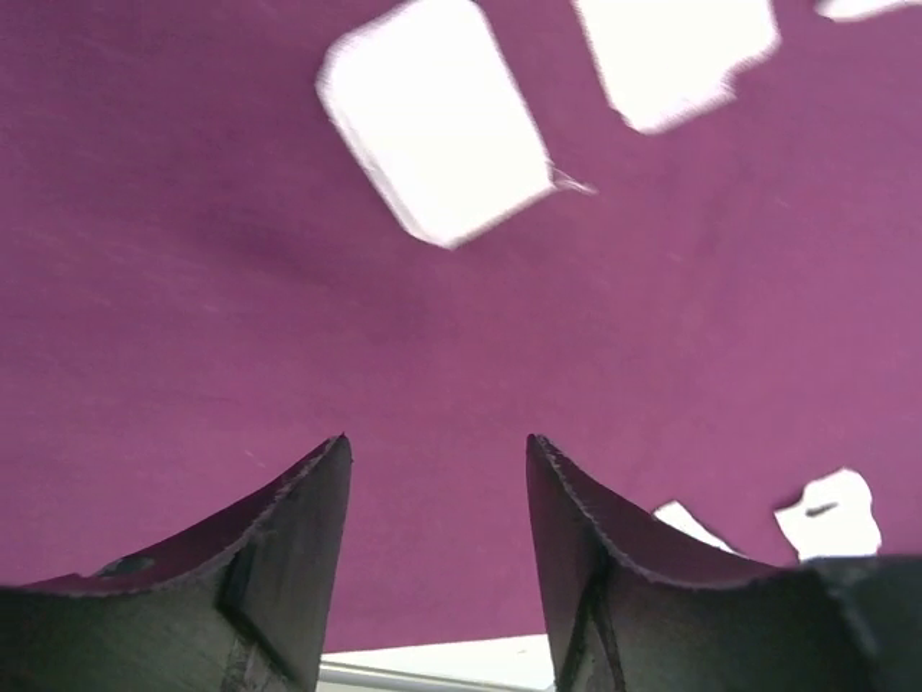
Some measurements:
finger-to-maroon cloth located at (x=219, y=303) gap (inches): 4
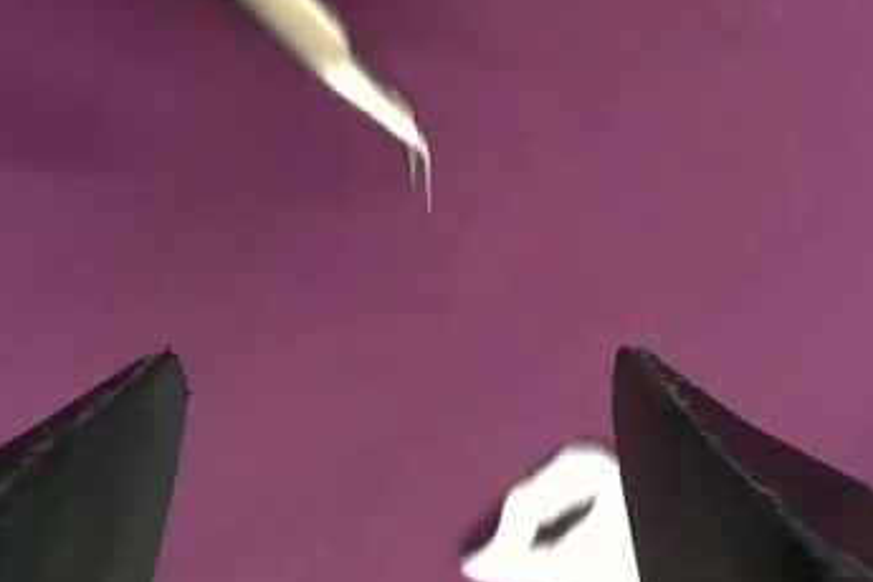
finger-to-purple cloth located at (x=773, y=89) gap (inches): 4
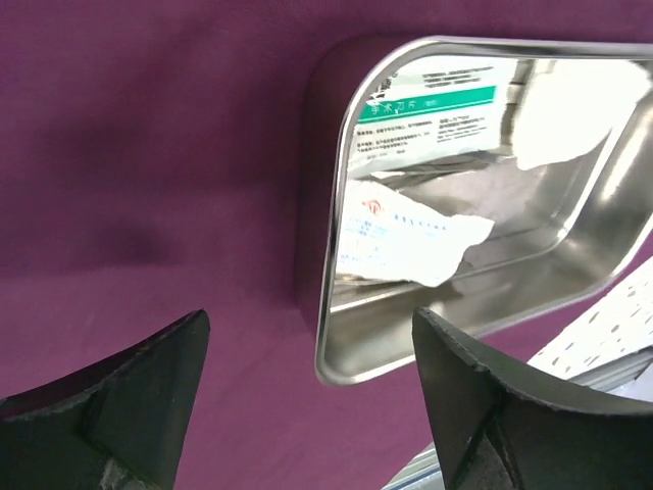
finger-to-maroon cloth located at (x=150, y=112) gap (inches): 3
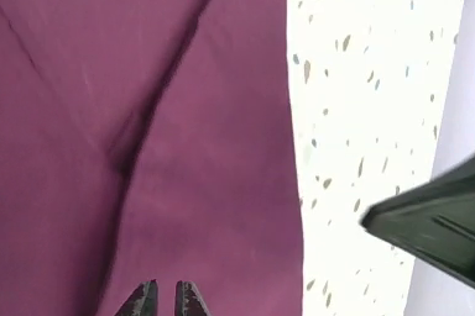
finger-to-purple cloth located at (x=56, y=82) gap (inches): 5
